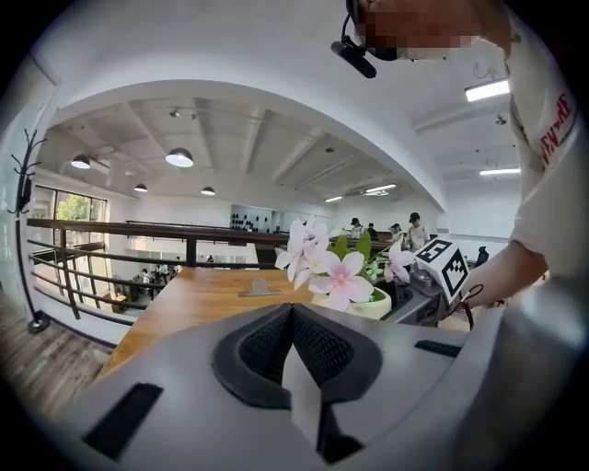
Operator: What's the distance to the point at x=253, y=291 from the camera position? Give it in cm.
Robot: 54 centimetres
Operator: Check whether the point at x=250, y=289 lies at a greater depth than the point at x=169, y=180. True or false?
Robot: false
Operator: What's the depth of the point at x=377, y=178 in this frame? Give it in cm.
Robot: 482 centimetres
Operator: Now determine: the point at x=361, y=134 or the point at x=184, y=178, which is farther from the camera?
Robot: the point at x=184, y=178
